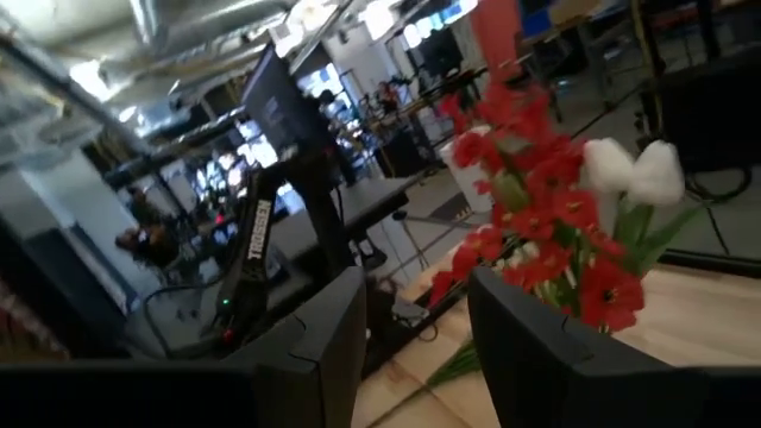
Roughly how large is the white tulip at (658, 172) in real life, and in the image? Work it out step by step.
Actual size ≈ 4.4 cm
Endpoints: (654, 205), (663, 141)
Size in the image = sqrt((663 - 654)^2 + (205 - 141)^2) = 65 px
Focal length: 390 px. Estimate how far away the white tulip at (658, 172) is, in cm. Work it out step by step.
Distance from the camera = focal length * actual size / size in the image = 390 * 4.4 / 65 = 26.4 cm
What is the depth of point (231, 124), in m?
4.867
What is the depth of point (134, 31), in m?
3.720
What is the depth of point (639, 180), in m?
0.268
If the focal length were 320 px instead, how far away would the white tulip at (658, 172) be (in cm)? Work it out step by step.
Distance from the camera = focal length * actual size / size in the image = 320 * 4.4 / 65 = 21.7 cm
